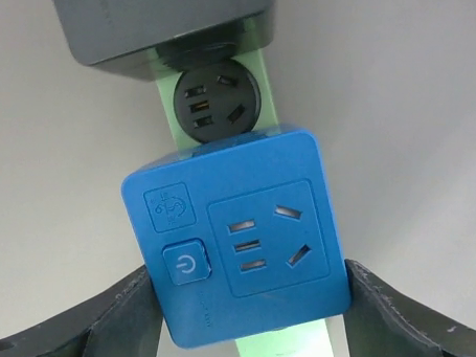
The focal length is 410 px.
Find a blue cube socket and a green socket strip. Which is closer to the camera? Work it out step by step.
Blue cube socket: pixel (231, 215), depth ≈ 11.9 cm
Green socket strip: pixel (297, 353), depth ≈ 19.0 cm
Compare the depths: 11.9 < 19.0
Closer to the camera: blue cube socket
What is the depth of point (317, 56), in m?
0.20
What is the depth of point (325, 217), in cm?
12.0
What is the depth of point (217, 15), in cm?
10.1
